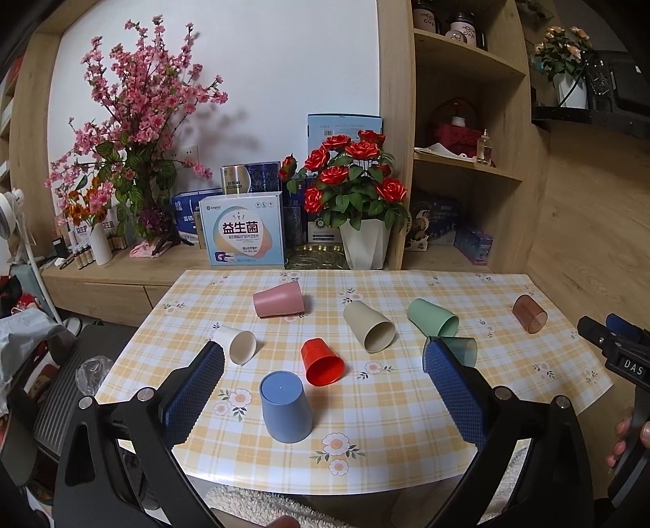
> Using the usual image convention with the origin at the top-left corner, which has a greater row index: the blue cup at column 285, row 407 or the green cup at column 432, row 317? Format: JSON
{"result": "the blue cup"}
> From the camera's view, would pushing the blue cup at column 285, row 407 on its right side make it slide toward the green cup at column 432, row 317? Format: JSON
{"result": "no"}
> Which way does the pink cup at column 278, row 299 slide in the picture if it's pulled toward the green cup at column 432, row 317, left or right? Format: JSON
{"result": "right"}
